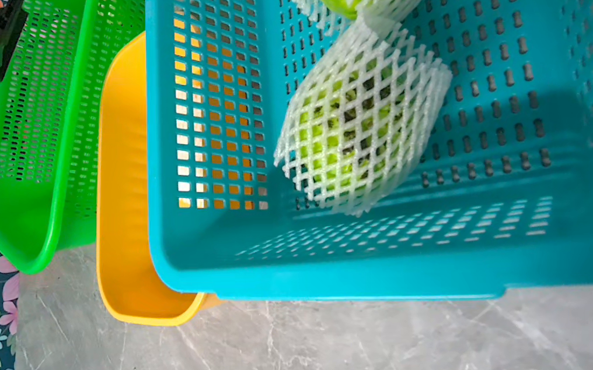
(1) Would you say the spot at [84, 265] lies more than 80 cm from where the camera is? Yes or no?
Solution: No
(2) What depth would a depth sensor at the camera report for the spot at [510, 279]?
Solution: 13.8 cm
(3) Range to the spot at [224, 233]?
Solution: 27.4 cm
